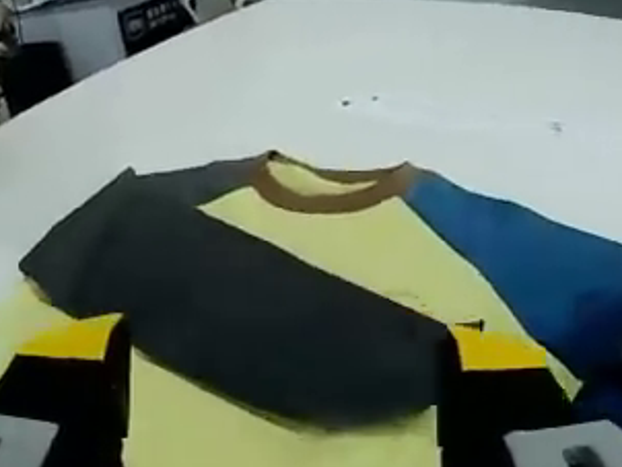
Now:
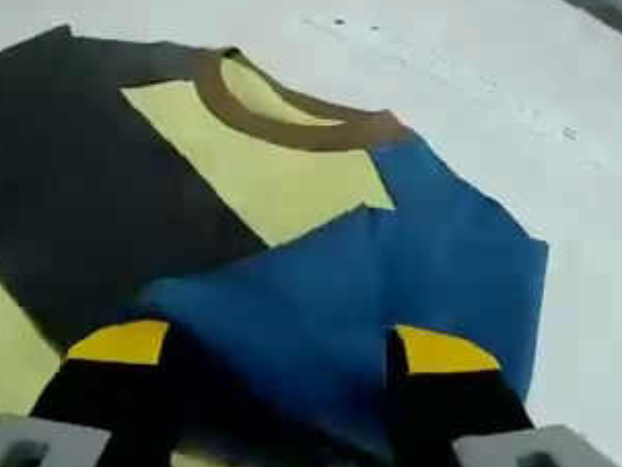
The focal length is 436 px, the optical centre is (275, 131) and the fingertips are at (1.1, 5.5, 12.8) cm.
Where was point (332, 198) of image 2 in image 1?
[390, 241]
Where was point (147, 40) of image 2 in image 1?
[201, 163]
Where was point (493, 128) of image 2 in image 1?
[502, 142]
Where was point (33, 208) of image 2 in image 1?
[175, 308]
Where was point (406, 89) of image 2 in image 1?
[416, 140]
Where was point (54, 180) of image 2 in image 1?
[181, 284]
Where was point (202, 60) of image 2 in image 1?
[252, 168]
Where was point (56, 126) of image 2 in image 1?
[163, 247]
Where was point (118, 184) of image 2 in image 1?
[230, 274]
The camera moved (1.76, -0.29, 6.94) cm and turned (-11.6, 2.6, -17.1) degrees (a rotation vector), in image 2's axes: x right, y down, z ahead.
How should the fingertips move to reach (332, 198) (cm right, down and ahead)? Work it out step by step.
In image 1: (390, 241)
Lens distortion: too large to triangulate
Depth: about 21.2 cm
Right of the camera = (x - centre x) * depth / focal length = (332 - 275) * 21.2 / 436 = 2.8 cm
Down from the camera = (y - centre y) * depth / focal length = (198 - 131) * 21.2 / 436 = 3.3 cm
From the fingertips = (right, down, depth) - fingertips = (2.8, 3.3, 21.2) - (1.1, 5.5, 12.8) = (1.7, -2.2, 8.4) cm
Is that point where the fingertips would close? no
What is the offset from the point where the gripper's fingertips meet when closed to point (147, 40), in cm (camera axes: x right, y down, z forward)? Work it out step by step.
In image 1: (201, 163)
Lens distortion: too large to triangulate
Depth: about 31.9 cm
Right of the camera: about -9.8 cm
Down from the camera: about -7.1 cm
From the fingertips = (right, down, depth) - fingertips = (-9.8, -7.1, 31.9) - (1.1, 5.5, 12.8) = (-10.9, -12.6, 19.1) cm
Is that point where the fingertips would close? no
